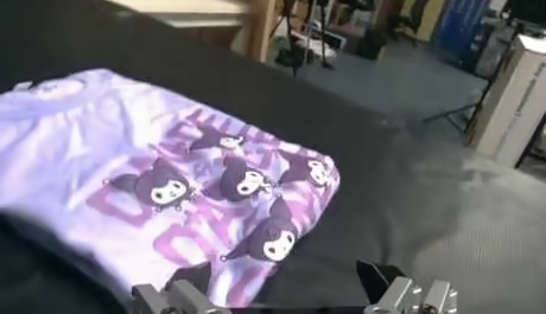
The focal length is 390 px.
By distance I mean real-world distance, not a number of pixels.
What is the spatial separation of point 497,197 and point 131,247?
1.260ft

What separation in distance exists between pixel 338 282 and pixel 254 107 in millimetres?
285

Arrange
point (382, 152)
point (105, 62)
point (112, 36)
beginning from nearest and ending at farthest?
point (382, 152), point (105, 62), point (112, 36)

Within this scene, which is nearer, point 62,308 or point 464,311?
point 62,308

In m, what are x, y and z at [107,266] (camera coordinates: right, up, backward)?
(-0.083, -0.055, -0.192)

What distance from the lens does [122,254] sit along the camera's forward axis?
0.197 m

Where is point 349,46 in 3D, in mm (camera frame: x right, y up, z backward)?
(998, 1438, -5211)

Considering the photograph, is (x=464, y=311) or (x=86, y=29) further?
(x=86, y=29)

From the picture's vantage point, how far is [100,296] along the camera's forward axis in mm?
205

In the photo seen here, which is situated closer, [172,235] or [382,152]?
[172,235]

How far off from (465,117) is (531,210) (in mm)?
3555

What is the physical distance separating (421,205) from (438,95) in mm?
4182

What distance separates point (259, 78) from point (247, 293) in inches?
16.52

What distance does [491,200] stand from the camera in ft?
1.340

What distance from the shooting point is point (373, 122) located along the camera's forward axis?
21.05 inches

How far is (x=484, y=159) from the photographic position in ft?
1.665

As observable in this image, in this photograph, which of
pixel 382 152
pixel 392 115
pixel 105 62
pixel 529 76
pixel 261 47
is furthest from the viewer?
pixel 392 115

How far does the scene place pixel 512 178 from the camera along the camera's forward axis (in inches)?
18.64

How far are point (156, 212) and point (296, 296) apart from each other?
0.099 metres

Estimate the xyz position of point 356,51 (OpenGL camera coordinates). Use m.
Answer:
(1.090, 1.375, -5.207)

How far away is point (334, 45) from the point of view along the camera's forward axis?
5.120 m

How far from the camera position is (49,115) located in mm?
281

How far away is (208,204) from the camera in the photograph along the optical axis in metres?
0.247
